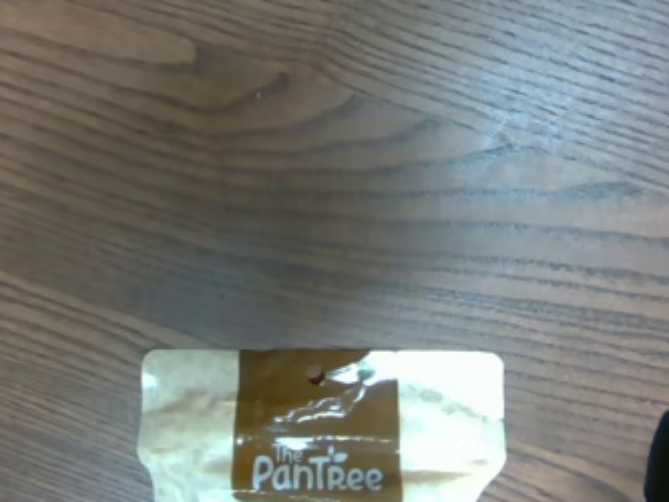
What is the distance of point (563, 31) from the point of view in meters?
0.255

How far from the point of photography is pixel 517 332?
284mm

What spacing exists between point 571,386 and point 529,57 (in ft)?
0.457

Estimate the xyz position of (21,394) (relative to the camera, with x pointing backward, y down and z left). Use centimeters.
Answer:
(-30.0, 6.7, 14.7)

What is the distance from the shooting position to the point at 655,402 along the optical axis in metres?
0.288

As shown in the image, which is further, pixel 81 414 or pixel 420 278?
pixel 81 414

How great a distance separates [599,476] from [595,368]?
5.0 cm

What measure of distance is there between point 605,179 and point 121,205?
0.201 meters

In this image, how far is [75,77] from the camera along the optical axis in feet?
0.871

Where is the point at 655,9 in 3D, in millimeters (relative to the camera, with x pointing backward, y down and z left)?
(-252, -93, -123)

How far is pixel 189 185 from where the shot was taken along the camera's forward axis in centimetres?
27.4

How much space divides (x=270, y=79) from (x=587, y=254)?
5.85 inches

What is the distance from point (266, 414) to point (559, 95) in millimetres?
177

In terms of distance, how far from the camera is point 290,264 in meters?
0.281

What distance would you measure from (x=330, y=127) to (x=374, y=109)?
1.9 centimetres

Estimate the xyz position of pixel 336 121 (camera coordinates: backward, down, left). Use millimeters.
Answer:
(-266, -53, 0)

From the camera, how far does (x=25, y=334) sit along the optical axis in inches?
11.52

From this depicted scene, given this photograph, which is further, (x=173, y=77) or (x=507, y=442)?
(x=507, y=442)

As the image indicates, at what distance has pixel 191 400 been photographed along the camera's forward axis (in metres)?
0.286

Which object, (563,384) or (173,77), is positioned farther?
(563,384)

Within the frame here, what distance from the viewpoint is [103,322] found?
0.951 feet
